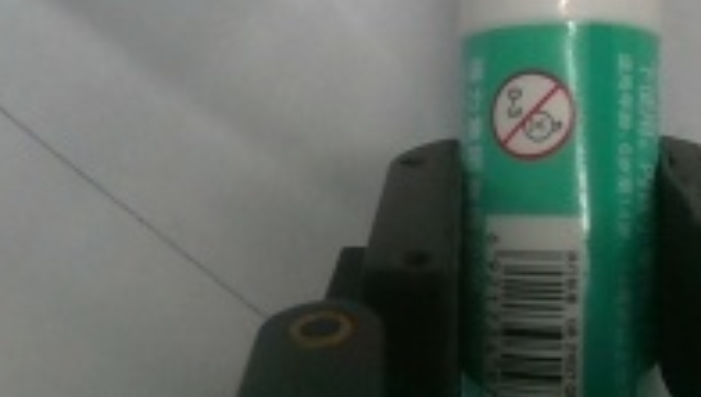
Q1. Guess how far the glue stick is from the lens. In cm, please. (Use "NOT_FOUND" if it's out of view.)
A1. The distance between the camera and the glue stick comes out to 8.1 cm.

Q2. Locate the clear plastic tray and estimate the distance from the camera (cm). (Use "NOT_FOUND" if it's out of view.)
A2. NOT_FOUND

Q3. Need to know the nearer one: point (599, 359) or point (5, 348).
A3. From the camera's viewpoint, the closer of point (599, 359) and point (5, 348) is point (599, 359).

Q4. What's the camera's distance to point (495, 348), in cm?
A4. Measured from the camera, point (495, 348) is 8.4 cm away.

